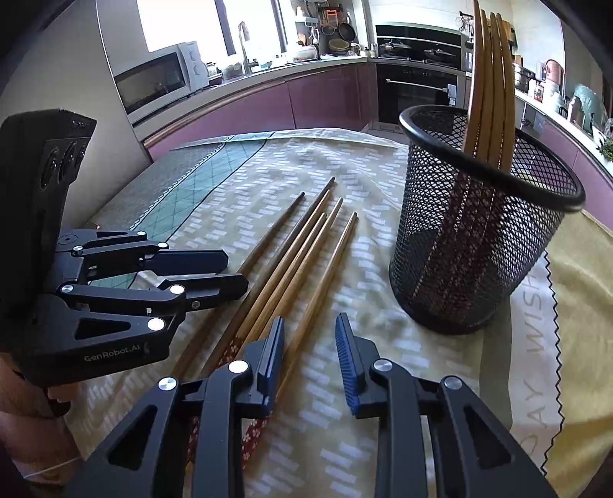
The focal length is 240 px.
What's the depth to the loose chopsticks at (299, 261)?
Answer:
Estimated at 158 mm.
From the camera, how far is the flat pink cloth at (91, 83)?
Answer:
I don't see the flat pink cloth anywhere in the frame.
